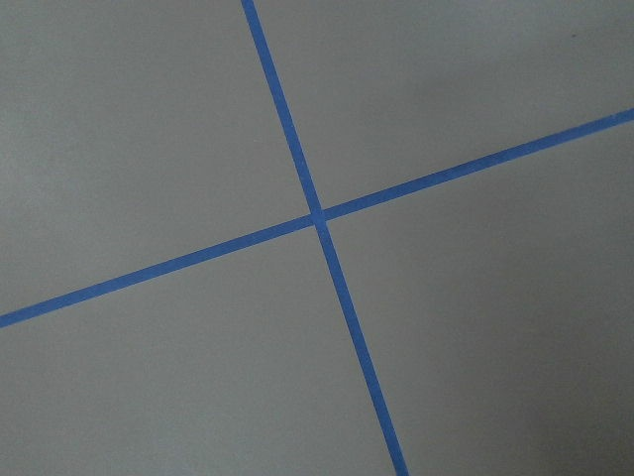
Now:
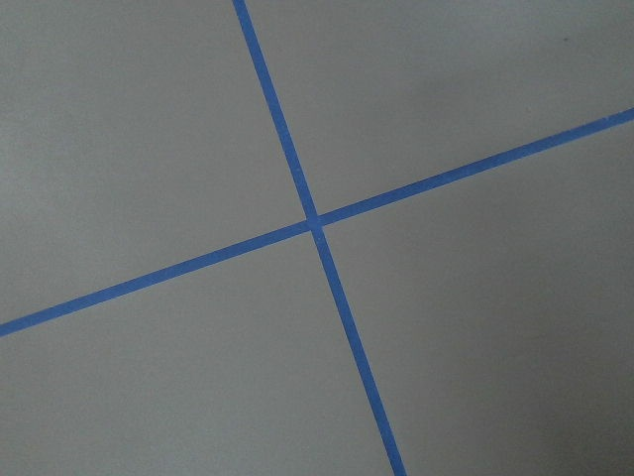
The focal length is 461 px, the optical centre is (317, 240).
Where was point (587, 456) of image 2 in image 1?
[589, 454]
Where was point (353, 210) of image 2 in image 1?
[357, 205]
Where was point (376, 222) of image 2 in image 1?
[381, 217]
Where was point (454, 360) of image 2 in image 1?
[457, 357]
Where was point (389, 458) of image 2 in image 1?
[391, 454]
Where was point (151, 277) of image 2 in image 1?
[153, 269]
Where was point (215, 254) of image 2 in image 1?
[218, 247]
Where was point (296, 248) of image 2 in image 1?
[300, 242]
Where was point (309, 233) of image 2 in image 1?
[313, 227]
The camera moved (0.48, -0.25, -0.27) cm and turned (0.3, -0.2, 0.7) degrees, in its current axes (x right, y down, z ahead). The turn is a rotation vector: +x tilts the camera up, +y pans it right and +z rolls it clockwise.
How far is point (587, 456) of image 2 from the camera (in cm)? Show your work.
Same point in image 1: (589, 454)
Lens distortion: small
Without the rotation = (589, 454) rotated by (-0.3, 0.2, -0.7) degrees = (594, 454)
Parallax in x = 594 - 587 = 7 px, too small to triangulate
Depth by eye ≈ 38.7 cm
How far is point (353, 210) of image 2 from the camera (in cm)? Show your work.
Same point in image 1: (357, 205)
Lens distortion: small
Without the rotation = (357, 205) rotated by (-0.3, 0.2, -0.7) degrees = (358, 207)
Parallax in x = 358 - 353 = 5 px, too small to triangulate
Depth by eye ≈ 39.5 cm
